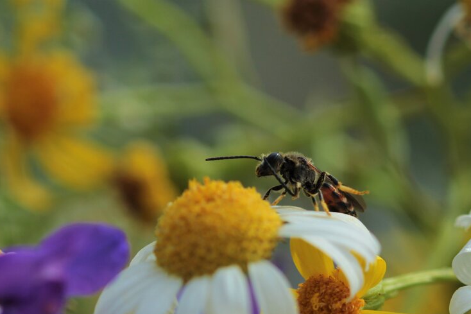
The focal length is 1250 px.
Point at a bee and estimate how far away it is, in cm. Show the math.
Location: (305, 182)
Edges: (210, 157), (366, 207)
Size in pixels = √((366 - 210)² + (207 - 157)²) = 164 px
True size ≈ 1.1 cm
Depth = focal length · true size / size in pixels = 1250 · 1.1 / 164 = 8.4 cm
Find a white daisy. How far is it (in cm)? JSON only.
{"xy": [222, 274], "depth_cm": 6.5}
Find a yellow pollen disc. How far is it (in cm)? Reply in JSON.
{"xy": [215, 229], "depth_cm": 6.7}
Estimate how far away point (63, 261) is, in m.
0.06
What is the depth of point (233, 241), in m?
0.07
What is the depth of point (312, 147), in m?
0.12
